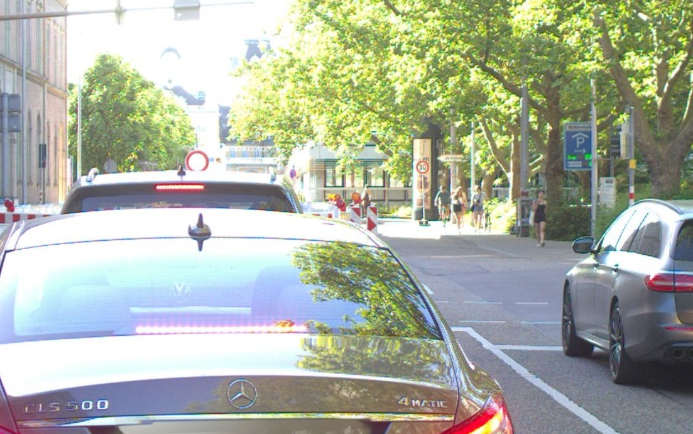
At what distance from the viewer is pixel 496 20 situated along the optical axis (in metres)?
65.8

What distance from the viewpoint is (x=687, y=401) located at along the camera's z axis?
15991 mm

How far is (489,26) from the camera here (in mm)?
66215

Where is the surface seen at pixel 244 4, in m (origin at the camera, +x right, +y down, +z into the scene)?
(-2.26, -4.70, 47.86)

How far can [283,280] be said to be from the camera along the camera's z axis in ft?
24.8

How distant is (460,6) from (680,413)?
2233 inches

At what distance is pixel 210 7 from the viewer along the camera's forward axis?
157 ft

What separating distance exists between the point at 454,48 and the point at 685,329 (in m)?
63.6

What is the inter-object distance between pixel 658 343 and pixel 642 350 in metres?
0.49

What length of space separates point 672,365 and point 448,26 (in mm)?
51104

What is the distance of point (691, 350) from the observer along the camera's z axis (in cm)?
1610

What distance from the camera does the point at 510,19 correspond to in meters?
66.3

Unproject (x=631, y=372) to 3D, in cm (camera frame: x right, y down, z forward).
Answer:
(225, 122, 1709)

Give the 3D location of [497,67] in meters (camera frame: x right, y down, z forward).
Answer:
(5.08, -4.99, 72.75)

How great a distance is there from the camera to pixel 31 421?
563cm

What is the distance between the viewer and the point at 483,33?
70027 mm
